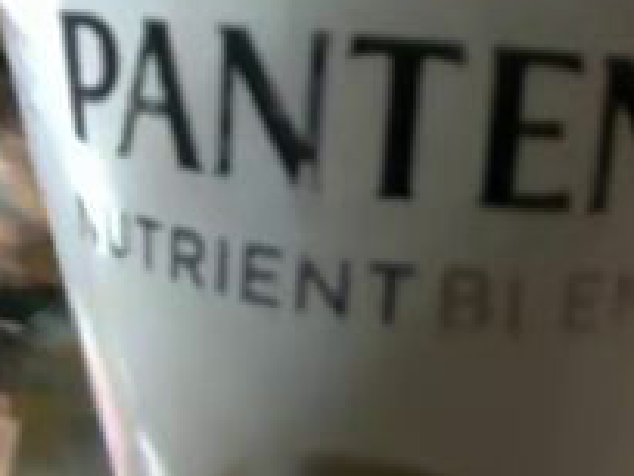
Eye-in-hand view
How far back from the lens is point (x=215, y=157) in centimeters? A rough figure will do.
Roughly 5 cm.
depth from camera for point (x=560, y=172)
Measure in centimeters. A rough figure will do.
Estimated at 5 cm.
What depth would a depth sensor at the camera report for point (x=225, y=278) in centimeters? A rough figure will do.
6 cm.
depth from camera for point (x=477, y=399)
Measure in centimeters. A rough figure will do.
About 6 cm from the camera.
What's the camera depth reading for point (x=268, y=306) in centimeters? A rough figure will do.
Approximately 6 cm.
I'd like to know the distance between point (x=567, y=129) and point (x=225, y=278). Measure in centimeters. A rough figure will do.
Best guess: 2 cm.
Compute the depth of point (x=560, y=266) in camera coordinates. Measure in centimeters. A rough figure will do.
About 5 cm from the camera.
